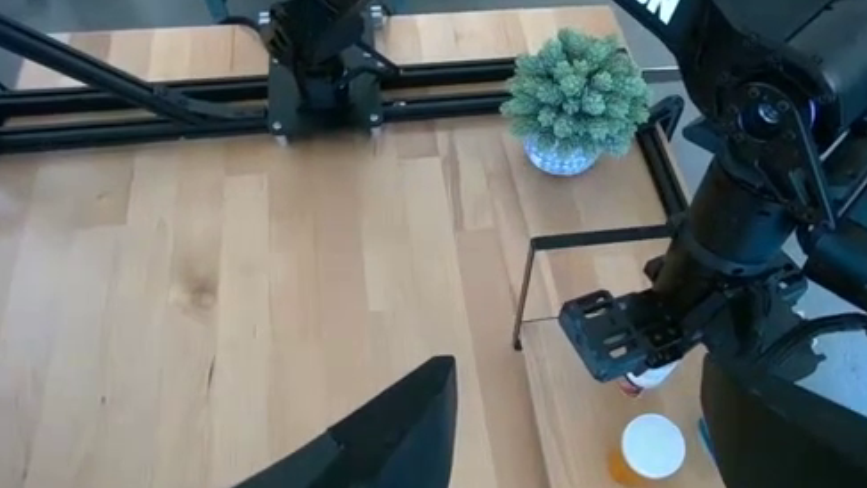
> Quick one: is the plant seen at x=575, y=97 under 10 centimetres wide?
Nope.
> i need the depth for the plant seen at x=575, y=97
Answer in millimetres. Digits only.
561
